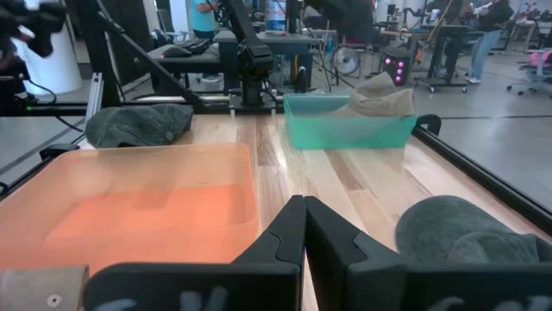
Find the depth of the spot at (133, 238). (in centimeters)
24.5

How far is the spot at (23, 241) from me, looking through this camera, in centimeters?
29.5

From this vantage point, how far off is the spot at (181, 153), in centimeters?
41.0

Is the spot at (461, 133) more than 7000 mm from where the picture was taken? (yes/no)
no

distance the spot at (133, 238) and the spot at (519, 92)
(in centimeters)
587.2

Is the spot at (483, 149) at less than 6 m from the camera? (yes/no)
yes

